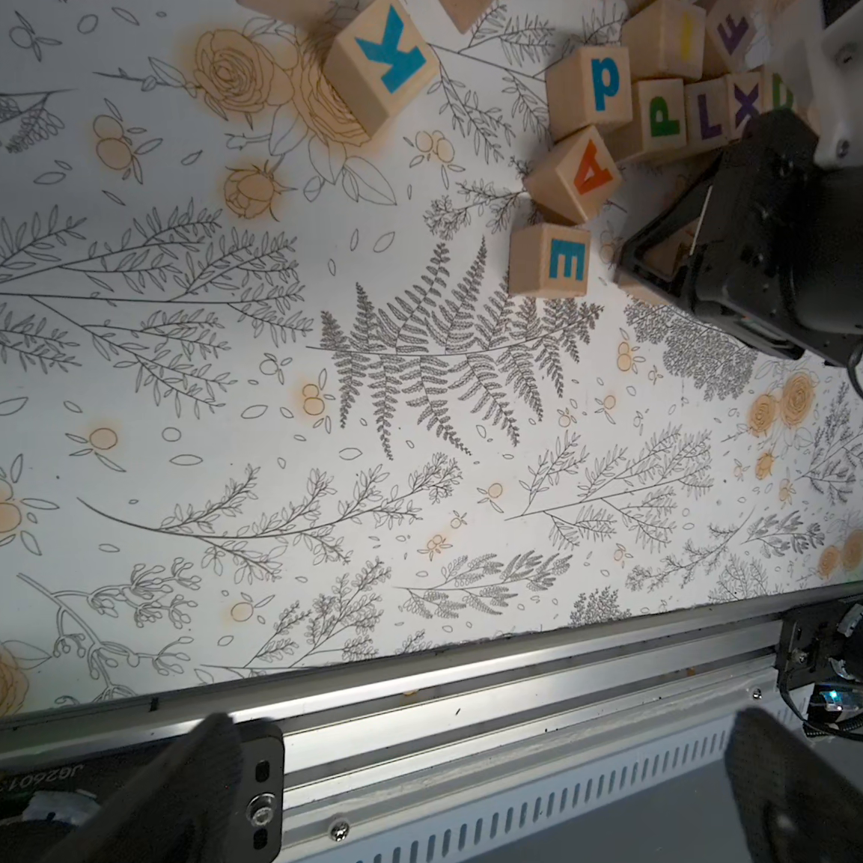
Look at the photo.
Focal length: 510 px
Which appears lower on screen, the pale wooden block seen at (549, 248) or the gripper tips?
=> The gripper tips.
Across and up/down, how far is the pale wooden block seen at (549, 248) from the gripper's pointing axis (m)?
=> Right 0.033 metres, up 0.059 metres.
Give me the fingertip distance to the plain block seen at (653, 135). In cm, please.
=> About 26.5 centimetres.
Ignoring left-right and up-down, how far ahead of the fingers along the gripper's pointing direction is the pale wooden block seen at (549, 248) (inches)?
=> About 7.4 inches.
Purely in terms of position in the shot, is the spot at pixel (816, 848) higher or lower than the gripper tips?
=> Lower.
